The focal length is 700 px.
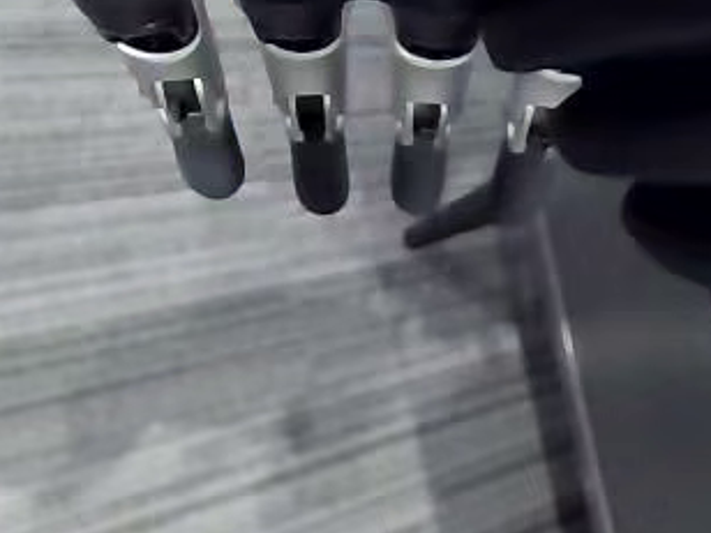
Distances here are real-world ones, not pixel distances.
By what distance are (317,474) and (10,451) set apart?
0.831ft

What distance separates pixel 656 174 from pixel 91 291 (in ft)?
1.820

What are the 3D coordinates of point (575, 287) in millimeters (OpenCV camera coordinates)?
(140, 13, 434)

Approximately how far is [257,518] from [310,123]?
51.4cm

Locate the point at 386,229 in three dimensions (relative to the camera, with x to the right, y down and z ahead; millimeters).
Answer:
(32, -36, 702)

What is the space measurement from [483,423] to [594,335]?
0.315m

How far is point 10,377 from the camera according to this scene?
54.8cm

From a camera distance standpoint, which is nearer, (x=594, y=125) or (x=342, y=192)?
(x=594, y=125)

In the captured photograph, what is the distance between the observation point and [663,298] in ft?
1.205

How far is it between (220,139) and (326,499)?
54.0cm

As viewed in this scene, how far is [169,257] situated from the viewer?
613mm

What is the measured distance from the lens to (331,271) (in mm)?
671

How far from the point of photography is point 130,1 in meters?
0.102

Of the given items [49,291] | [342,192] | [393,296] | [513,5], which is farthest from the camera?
[393,296]

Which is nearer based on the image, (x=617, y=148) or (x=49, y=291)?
(x=617, y=148)

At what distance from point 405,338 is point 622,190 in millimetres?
344

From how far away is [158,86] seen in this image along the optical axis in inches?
5.26

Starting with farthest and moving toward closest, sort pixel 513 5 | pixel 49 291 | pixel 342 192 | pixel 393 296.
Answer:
pixel 393 296 > pixel 49 291 > pixel 342 192 > pixel 513 5

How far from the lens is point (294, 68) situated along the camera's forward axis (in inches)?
6.10

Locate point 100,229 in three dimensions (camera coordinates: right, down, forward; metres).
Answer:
(-0.211, -0.029, 0.594)

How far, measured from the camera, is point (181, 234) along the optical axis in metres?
0.620

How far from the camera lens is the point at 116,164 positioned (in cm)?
60.8
